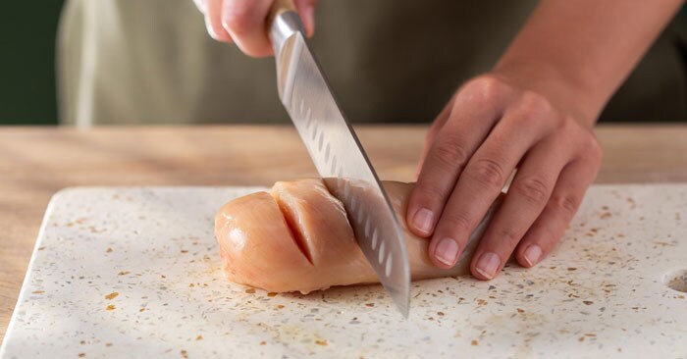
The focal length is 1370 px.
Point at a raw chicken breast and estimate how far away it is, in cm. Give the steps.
Position in the image: (309, 240)
Edges: (215, 234), (472, 248)
Span in the image = √((472 - 215)² + (248 - 234)²) = 257 px
Real span ≈ 13.5 cm
Depth = focal length · real span / span in the image = 1370 · 13.5 / 257 = 72.0 cm
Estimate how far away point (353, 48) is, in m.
1.03
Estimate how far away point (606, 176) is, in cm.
91.3
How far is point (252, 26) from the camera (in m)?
0.78
